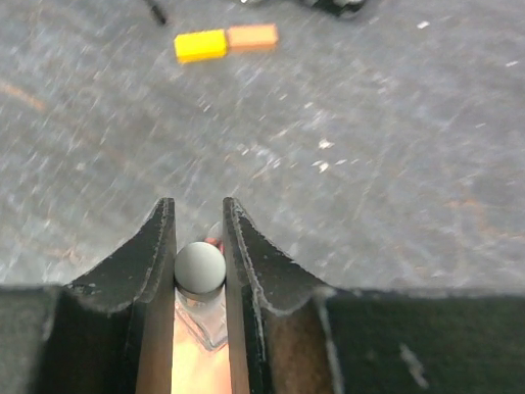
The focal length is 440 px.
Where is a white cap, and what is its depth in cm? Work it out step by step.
Position in the image: (200, 265)
Endpoints: (200, 242), (200, 294)
Size in the image = 294 - 242 = 52 px
True size ≈ 1.5 cm
Depth = focal length * true size / size in the image = 440 * 1.5 / 52 = 12.7 cm
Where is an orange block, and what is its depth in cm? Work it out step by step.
Position in the image: (248, 38)
Endpoints: (227, 39), (278, 37)
Size in the image = sqrt((278 - 227)^2 + (39 - 37)^2) = 51 px
True size ≈ 5.4 cm
Depth = focal length * true size / size in the image = 440 * 5.4 / 51 = 46.6 cm
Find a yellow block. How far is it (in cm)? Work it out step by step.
Position in the image: (200, 46)
Endpoints: (176, 50), (226, 41)
Size in the image = sqrt((226 - 176)^2 + (50 - 41)^2) = 51 px
True size ≈ 5.3 cm
Depth = focal length * true size / size in the image = 440 * 5.3 / 51 = 45.7 cm
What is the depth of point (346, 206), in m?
0.382
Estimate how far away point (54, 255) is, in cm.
36.3
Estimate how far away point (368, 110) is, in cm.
43.3
